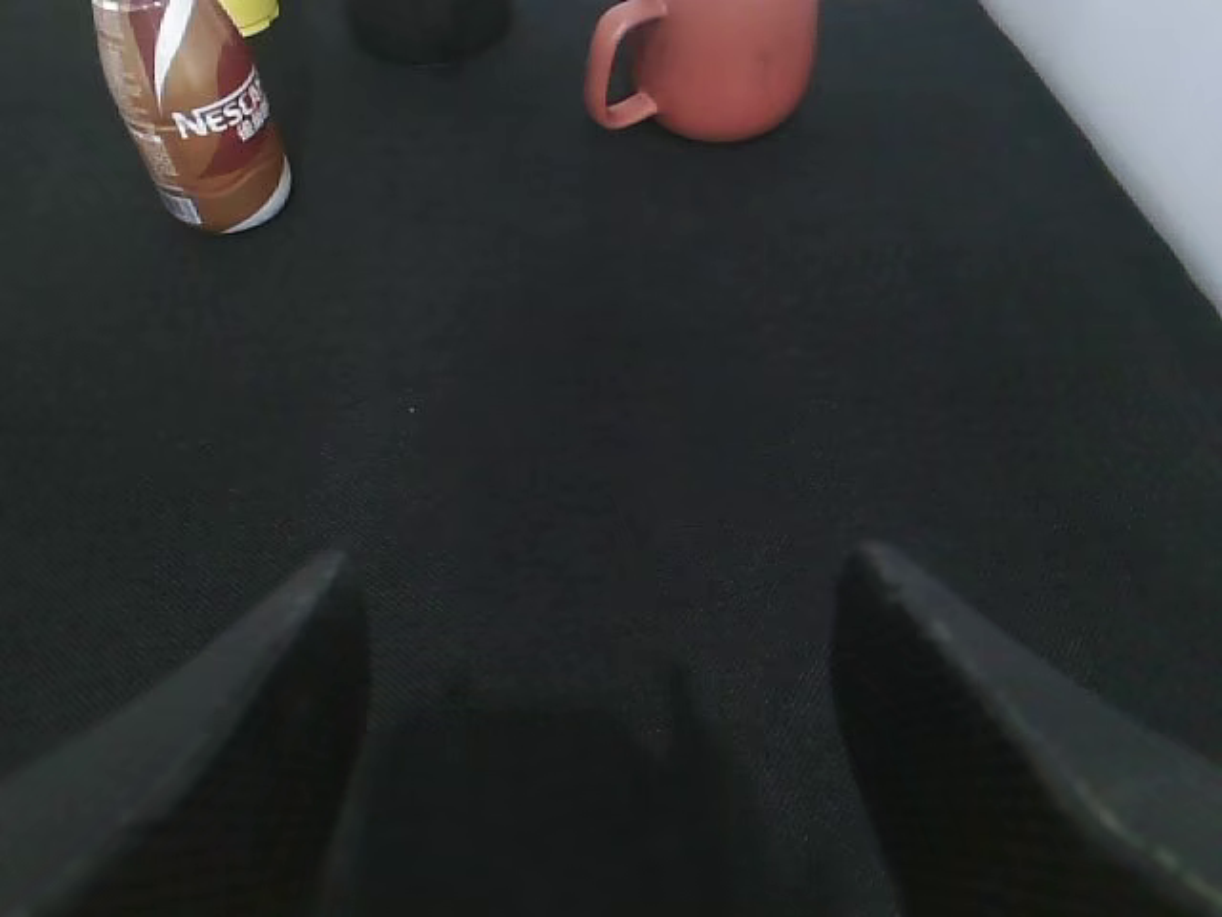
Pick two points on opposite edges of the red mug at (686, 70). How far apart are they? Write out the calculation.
True span ≈ 9.5 cm
Edges: (587, 70), (812, 70)
Span in the image = 812 − 587 = 225 px
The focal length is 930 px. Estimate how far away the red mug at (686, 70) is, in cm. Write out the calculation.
Distance from the camera = focal length × true span / span in the image = 930 × 9.5 / 225 = 39.3 cm
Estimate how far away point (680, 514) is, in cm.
28.6
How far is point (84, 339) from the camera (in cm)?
33.1
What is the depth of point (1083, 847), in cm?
7.0
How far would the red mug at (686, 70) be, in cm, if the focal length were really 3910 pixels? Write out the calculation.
Distance from the camera = focal length × true span / span in the image = 3910 × 9.5 / 225 = 165.1 cm
